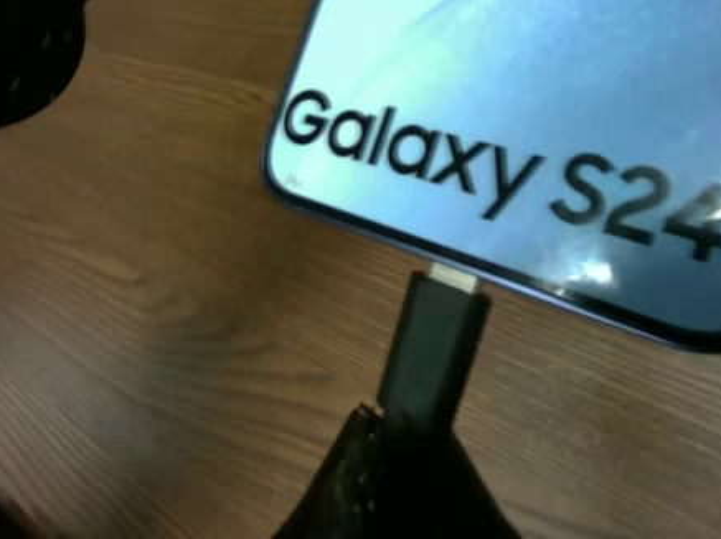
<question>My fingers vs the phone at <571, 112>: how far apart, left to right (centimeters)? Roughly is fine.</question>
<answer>right: 2</answer>
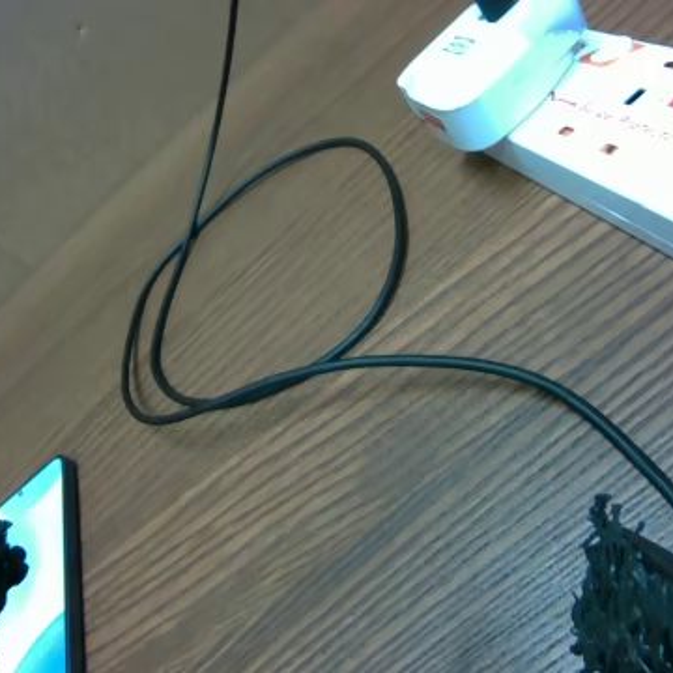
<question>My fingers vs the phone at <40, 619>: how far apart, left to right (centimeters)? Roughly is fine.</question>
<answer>left: 12</answer>
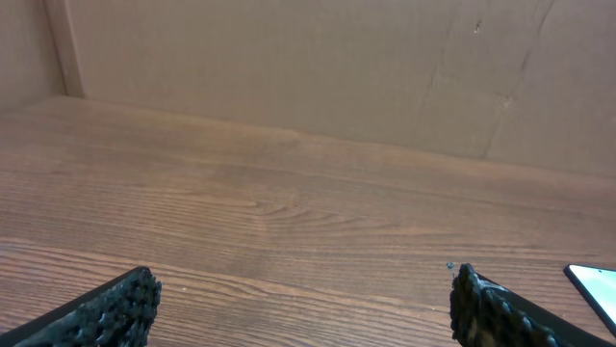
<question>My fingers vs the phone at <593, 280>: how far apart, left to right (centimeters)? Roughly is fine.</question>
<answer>right: 32</answer>
